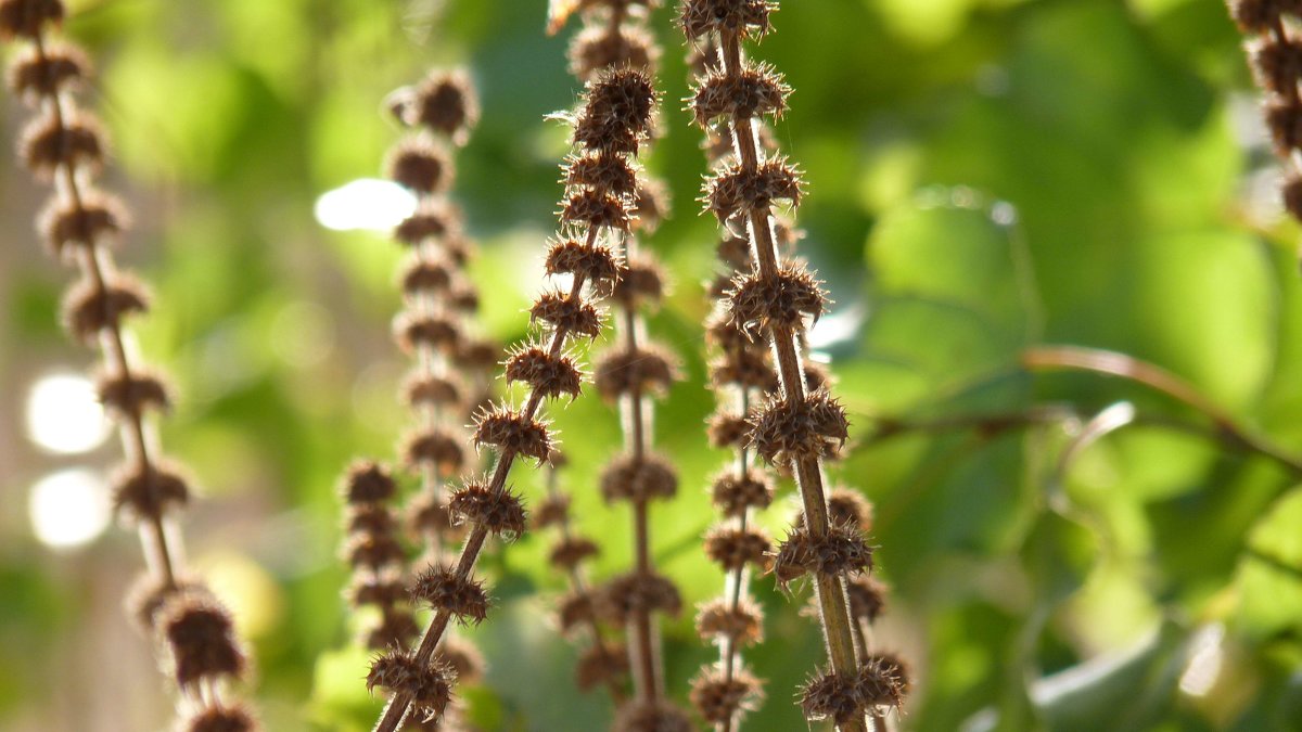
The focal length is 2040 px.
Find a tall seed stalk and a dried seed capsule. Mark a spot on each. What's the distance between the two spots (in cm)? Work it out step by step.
Tall seed stalk: at (539, 371), depth ≈ 24.0 cm
Dried seed capsule: at (200, 639), depth ≈ 30.0 cm
Gap in the image plane ≈ 6.6 cm
Depth gap = 30.0 - 24.0 = 6.0 cm
Straight-line distance = √(gap in the image plane² + depth gap²) = √(6.6² + 6.0²) = 8.9 cm
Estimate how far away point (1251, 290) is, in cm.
43.0
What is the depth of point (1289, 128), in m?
0.27
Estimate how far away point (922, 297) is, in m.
0.42
